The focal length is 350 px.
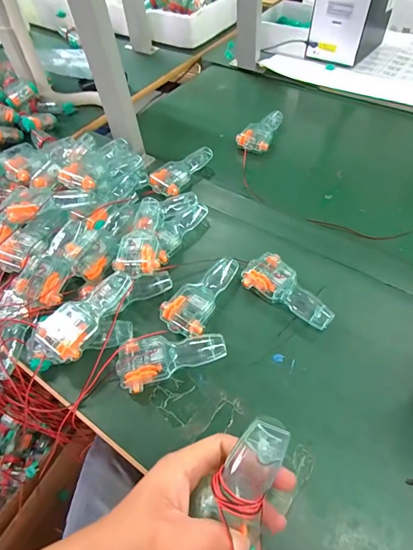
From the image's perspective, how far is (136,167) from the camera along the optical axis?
0.572 m

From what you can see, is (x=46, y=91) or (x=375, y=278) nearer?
(x=375, y=278)

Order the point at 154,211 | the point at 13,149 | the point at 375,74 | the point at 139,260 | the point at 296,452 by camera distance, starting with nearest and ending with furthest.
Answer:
the point at 296,452 < the point at 139,260 < the point at 154,211 < the point at 13,149 < the point at 375,74

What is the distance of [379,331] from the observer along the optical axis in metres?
0.423

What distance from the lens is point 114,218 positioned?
0.483 m

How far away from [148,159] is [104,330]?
0.346 m

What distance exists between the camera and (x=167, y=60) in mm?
937

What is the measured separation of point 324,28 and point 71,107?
596mm

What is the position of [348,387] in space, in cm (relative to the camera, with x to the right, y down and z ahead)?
(15.4, 12.3, 37.6)

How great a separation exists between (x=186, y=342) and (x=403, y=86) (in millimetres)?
767

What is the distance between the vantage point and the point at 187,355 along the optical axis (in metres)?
0.398

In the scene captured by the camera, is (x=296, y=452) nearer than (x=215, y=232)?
Yes

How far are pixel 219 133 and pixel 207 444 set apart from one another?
1.924 feet

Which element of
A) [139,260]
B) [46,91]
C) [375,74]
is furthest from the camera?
[375,74]

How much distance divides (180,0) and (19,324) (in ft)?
3.050

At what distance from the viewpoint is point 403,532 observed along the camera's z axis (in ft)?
1.001

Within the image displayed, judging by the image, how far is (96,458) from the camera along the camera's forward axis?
22.09 inches

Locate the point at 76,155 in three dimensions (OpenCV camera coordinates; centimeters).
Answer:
(-20.1, -18.5, 53.3)

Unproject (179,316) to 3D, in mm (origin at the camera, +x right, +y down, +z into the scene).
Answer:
(-33, 51, 425)

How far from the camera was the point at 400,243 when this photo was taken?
0.508 meters

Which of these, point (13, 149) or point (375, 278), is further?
point (13, 149)

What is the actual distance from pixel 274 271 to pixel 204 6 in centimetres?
81.9

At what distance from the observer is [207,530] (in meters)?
0.226
